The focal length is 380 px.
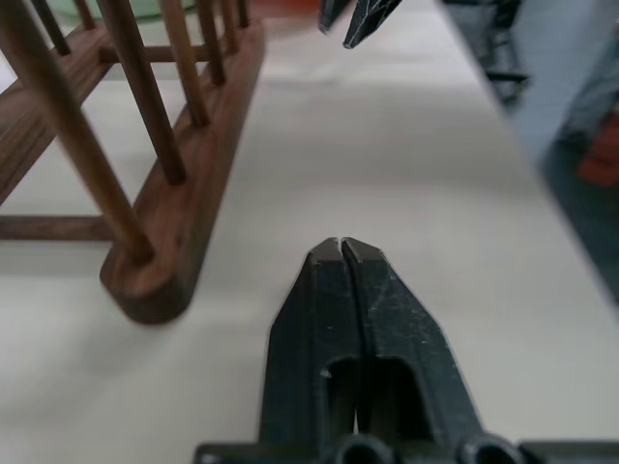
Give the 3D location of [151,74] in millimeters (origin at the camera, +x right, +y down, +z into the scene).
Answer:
(-48, -48, 115)

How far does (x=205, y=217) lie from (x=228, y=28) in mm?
139

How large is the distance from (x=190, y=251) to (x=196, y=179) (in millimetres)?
29

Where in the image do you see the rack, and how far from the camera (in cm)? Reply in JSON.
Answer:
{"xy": [159, 198], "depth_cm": 13.6}

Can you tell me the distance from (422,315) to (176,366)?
8.5 centimetres

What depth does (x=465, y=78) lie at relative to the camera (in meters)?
0.249

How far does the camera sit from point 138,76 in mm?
112

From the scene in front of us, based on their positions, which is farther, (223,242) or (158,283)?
(223,242)

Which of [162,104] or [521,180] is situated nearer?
[162,104]

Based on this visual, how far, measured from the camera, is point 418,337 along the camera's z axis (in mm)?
64

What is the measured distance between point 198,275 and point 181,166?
0.133 feet

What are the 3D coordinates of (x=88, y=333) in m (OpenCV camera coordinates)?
(-0.075, 0.034, 0.129)

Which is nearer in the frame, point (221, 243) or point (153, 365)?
point (153, 365)

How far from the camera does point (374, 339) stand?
0.063 m

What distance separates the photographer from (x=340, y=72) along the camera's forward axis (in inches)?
10.10

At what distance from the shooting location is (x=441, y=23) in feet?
1.046

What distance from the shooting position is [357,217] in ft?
0.526

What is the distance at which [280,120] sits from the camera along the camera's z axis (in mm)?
219
